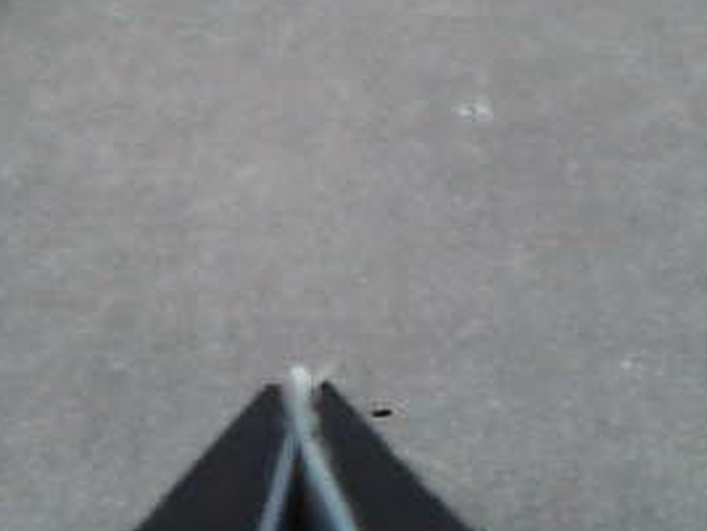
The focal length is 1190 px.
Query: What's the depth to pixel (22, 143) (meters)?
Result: 0.380 m
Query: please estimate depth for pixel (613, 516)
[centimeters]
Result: 27.6 cm
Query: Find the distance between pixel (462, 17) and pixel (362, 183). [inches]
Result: 5.0 in
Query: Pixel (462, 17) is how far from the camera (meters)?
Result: 0.471 m
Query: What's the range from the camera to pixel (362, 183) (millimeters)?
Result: 374 mm
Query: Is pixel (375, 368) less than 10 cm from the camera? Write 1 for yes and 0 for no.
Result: 0
